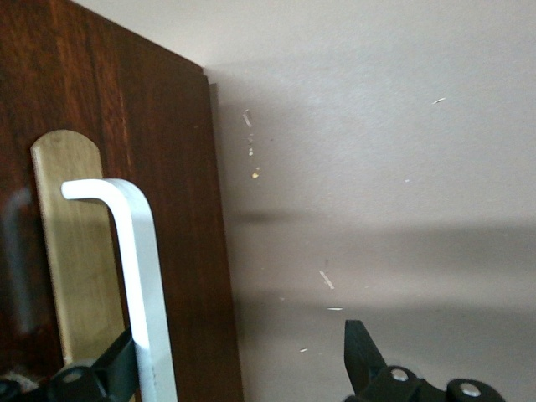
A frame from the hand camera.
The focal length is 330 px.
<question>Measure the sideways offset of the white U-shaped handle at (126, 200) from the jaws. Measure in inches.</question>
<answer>1.8 to the left</answer>
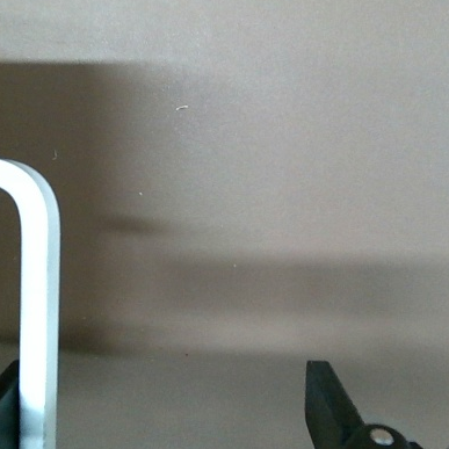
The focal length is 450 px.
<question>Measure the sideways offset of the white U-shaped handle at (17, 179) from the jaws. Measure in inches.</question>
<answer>1.7 to the left</answer>
